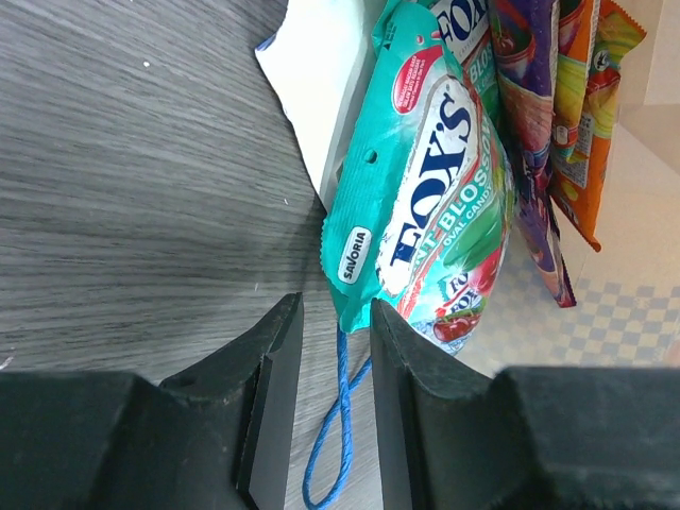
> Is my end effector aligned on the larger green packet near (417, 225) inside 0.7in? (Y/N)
N
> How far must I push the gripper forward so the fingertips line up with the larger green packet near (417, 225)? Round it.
around 4cm
